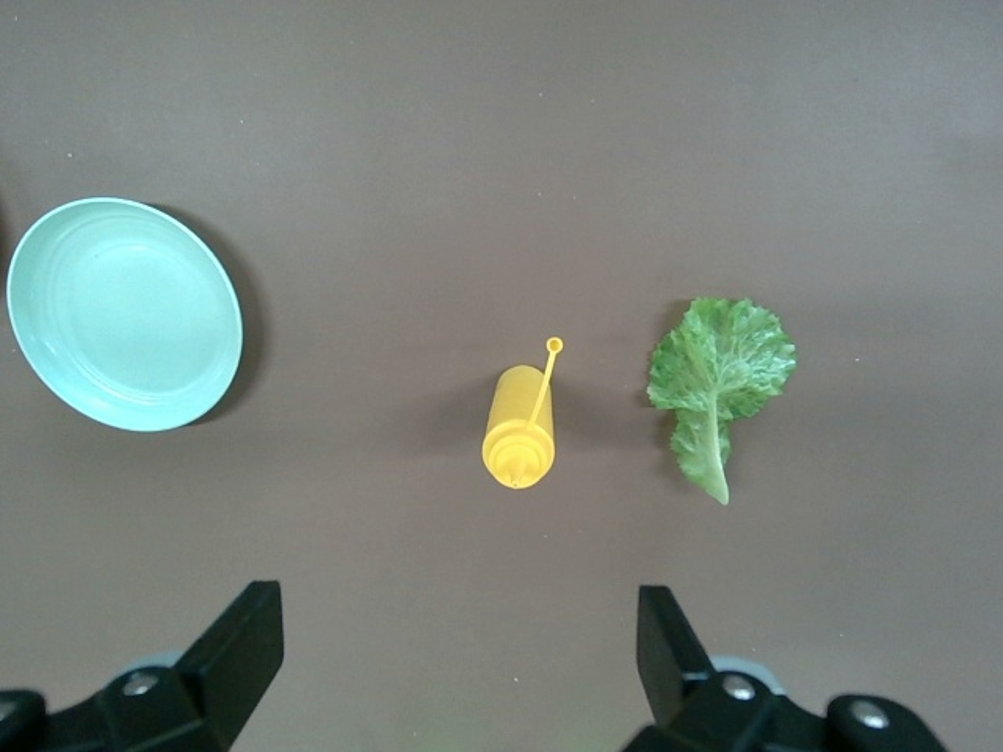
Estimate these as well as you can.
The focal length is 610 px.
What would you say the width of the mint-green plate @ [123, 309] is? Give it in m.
0.200 meters
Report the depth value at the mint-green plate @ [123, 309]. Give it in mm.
524 millimeters
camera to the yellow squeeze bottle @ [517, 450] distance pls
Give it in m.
0.388 meters
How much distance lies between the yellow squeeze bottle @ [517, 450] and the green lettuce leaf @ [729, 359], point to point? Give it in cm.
22.0 centimeters
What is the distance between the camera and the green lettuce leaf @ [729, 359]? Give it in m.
0.502 meters
